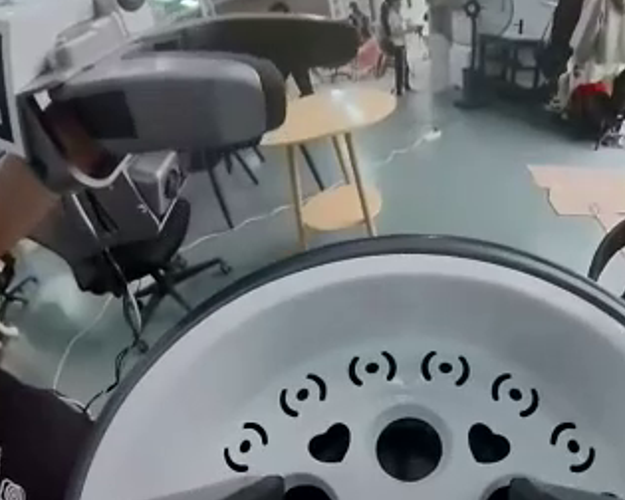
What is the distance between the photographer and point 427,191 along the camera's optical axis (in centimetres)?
229.6

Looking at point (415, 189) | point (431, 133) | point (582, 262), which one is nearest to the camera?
point (582, 262)

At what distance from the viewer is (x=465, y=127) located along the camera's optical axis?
3.157 metres

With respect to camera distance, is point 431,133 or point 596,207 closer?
point 596,207

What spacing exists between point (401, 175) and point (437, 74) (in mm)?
3844

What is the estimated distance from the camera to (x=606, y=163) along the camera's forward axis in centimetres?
212.1

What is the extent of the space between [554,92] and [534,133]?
2.366 feet

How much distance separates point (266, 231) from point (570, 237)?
6.939 ft

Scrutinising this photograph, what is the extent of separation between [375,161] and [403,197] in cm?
72.0

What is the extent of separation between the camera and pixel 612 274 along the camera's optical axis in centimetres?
129.8

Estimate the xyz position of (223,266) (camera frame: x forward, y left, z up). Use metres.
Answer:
(2.020, 0.577, -0.095)

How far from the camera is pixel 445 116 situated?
11.602 feet

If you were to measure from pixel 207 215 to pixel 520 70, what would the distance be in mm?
4181

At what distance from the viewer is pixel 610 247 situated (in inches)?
25.42

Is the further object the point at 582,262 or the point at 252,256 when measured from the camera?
the point at 252,256

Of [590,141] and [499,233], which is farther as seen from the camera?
[590,141]

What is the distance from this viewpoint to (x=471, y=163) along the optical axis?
2.503 meters

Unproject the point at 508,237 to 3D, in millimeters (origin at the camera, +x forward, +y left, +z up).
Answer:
(1705, -1229, 144)

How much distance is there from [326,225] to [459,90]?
418.6 centimetres

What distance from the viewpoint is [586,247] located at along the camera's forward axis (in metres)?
1.461

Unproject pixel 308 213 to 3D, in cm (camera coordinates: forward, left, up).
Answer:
(177.3, 2.5, 20.6)

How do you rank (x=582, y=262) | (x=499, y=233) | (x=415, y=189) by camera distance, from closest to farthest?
1. (x=582, y=262)
2. (x=499, y=233)
3. (x=415, y=189)

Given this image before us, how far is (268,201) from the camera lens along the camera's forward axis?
2651mm
